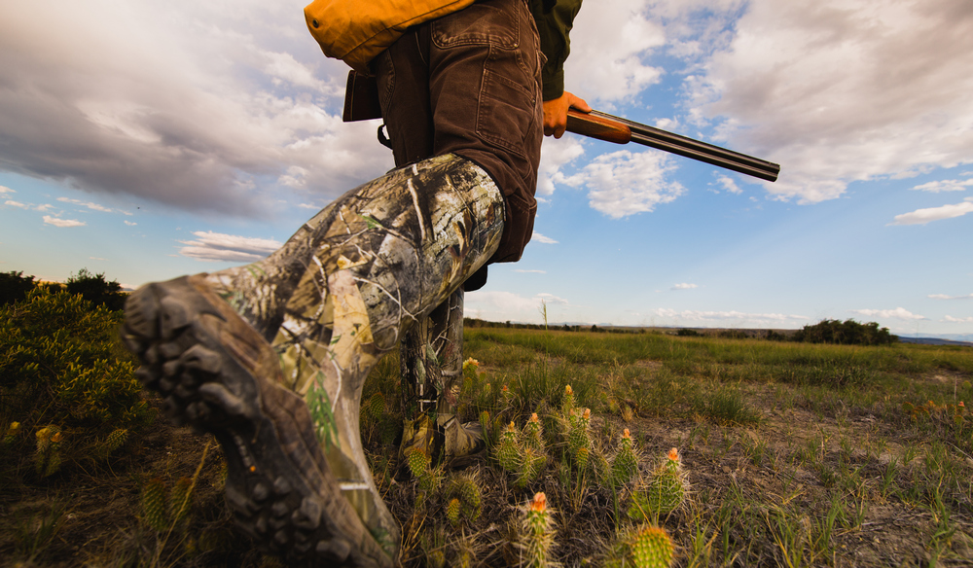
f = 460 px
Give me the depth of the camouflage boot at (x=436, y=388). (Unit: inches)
41.1 in
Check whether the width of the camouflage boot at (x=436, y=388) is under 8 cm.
no
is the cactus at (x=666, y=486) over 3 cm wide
yes
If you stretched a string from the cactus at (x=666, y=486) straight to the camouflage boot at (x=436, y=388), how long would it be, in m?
0.502 m
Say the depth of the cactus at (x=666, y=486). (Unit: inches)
32.1 in
